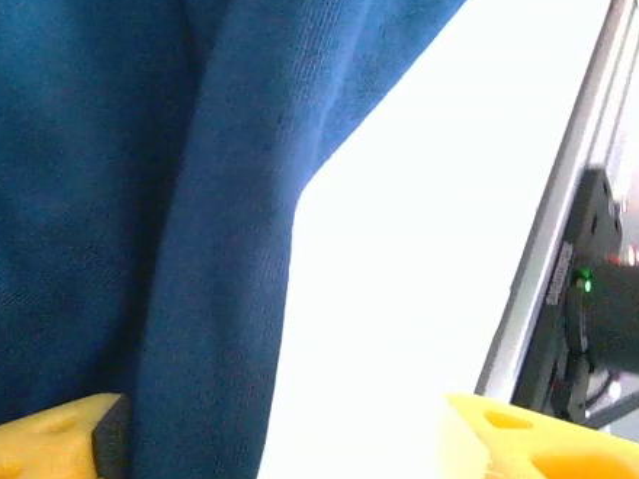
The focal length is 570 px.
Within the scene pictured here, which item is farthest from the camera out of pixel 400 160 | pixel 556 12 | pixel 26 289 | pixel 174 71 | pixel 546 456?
pixel 556 12

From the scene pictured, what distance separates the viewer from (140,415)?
92mm

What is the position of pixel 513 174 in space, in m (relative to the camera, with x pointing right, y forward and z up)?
(0.096, 0.291, 0.032)

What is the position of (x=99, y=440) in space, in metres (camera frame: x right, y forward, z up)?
(-0.031, 0.079, -0.028)

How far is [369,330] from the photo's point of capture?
0.643ft

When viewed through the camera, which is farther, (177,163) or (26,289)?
(177,163)

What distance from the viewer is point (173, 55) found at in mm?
127

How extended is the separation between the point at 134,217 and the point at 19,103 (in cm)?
3.2

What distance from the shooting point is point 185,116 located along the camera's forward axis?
0.427ft

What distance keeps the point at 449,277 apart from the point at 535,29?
164 mm

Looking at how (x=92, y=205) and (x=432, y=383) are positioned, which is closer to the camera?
(x=92, y=205)

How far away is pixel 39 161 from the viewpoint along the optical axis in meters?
0.104

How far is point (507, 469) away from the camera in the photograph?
69mm

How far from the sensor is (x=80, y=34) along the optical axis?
109 mm

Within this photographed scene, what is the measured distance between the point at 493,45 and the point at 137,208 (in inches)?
8.43

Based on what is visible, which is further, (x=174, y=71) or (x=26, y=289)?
(x=174, y=71)

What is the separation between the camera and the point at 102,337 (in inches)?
4.45

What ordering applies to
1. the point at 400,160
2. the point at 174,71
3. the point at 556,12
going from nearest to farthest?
the point at 174,71
the point at 400,160
the point at 556,12

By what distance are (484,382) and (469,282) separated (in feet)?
0.172

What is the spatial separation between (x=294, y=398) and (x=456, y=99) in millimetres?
146

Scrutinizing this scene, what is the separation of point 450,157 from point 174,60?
0.472ft

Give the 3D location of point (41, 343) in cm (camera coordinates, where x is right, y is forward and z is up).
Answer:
(-5.2, 10.4, -2.0)

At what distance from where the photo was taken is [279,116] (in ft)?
0.297
